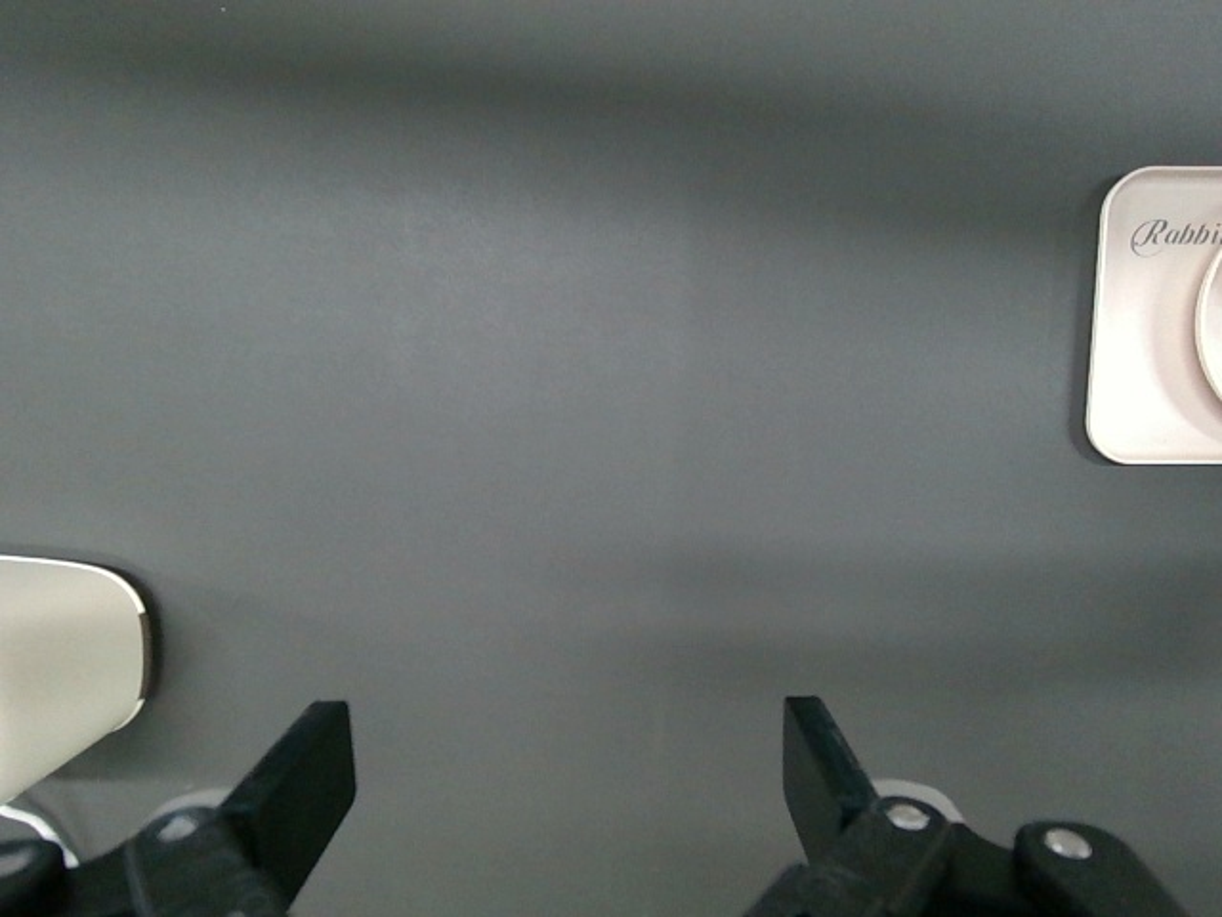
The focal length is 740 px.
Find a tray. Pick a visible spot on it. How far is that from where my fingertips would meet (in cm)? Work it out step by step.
Where the fingertips would meet: at (570, 746), depth ≈ 16.4 cm
Tray: at (1146, 381), depth ≈ 56.8 cm
Forward = object depth - fingertip depth = 56.8 - 16.4 = 40.4 cm
Right of the fingertips ≈ 42.0 cm
Down from the fingertips ≈ -12.8 cm
Total distance = √(forward² + right² + down²) = √(40.4² + 42.0² + (-12.8)²) = 59.7 cm
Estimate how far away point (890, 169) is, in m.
0.550
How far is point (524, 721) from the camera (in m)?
0.596
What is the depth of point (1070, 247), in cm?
55.7
